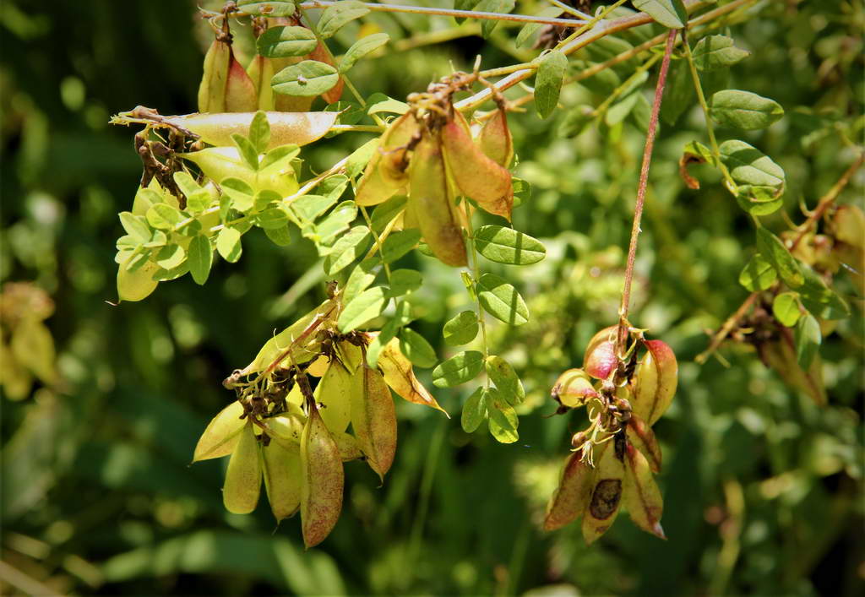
gripper opening for the dried pod at (319, 480) = 0.006 m.
the green leaf at (744, 110) distance to camera = 0.236 m.
larger in reality the plant stem at (642, 187) or the green leaf at (744, 110) = The plant stem.
the seed pod at (242, 122) span = 0.029 m.
viewer distance to the seed pod at (242, 122) = 0.214 m.
the dried pod at (319, 480) length = 0.022 m.
the seed pod at (242, 122) real width = 0.006 m.
the green leaf at (744, 110) grasp width = 0.007 m.
